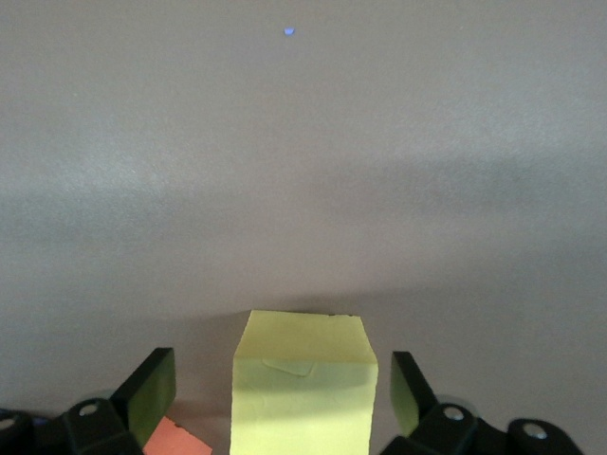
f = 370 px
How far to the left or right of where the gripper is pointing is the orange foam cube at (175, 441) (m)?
left by 0.067 meters
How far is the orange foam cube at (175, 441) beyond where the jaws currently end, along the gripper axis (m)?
0.047 meters
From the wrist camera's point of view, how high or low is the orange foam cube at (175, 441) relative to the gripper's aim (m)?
down by 0.067 meters
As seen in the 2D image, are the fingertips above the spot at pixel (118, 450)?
yes
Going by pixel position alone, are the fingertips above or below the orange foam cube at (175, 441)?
above
